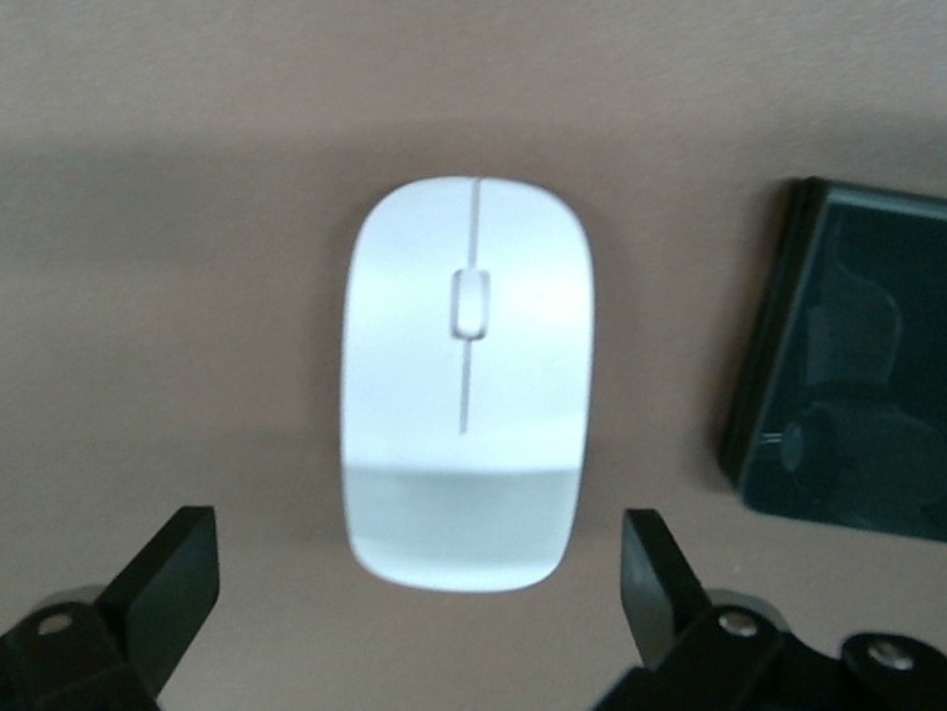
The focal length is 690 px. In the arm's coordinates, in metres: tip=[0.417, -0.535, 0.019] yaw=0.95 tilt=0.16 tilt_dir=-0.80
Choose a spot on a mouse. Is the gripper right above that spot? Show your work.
Mouse: at (470, 302)
Spot straight below the gripper: (422, 535)
Offset right in the image ≈ 0.013 m
Offset up in the image ≈ 0.061 m
Image right, in the arm's axes = (cos(yaw), sin(yaw)) = (cos(0.95), sin(0.95)) = (0.582, 0.813)
Image up, in the arm's axes = (-sin(yaw), cos(yaw)) = (-0.813, 0.582)
Move = offset right * image right + offset up * image up = 0.013 * (0.582, 0.813) + 0.061 * (-0.813, 0.582) = (-0.042, 0.046) m
New position = tip + move = (0.417, -0.535) + (-0.042, 0.046) = (0.375, -0.489) m
Length of the move = sqrt((-0.042)^2 + 0.046^2) = 0.062 m
Lined up (within 0.02 m)? 0.062 >= 0.02, so no
